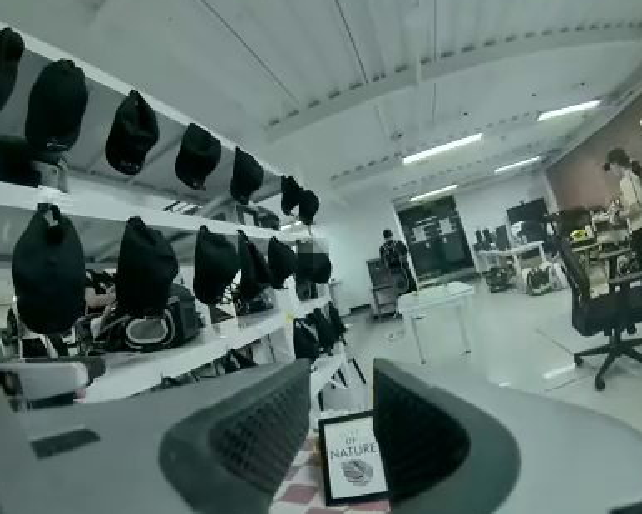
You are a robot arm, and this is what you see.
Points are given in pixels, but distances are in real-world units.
<question>What distance is there between point (366, 24) and point (175, 260)?</question>
<answer>~2.10 m</answer>
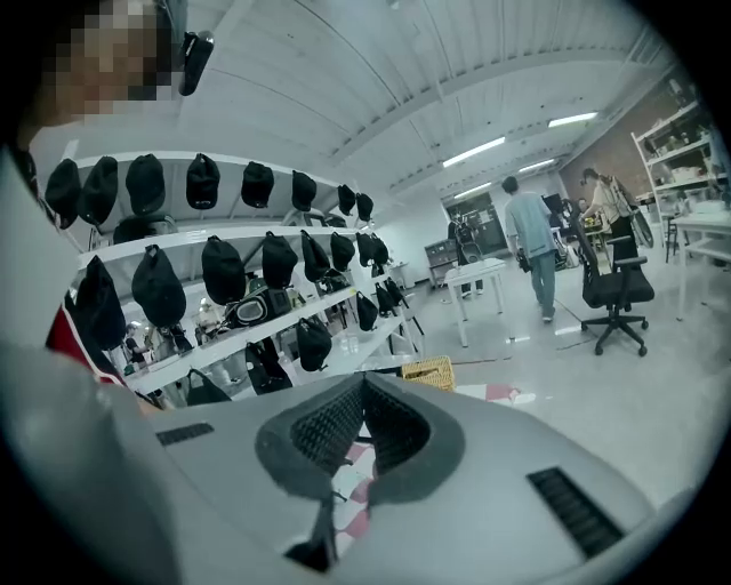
<question>What distance is there between point (232, 319) and point (442, 256)?</question>
<answer>~4.57 m</answer>
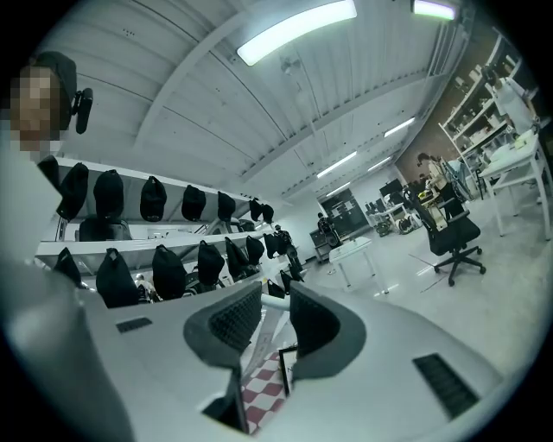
<question>What distance is there between point (387, 200) and point (246, 98)?</question>
<answer>~4.83 m</answer>
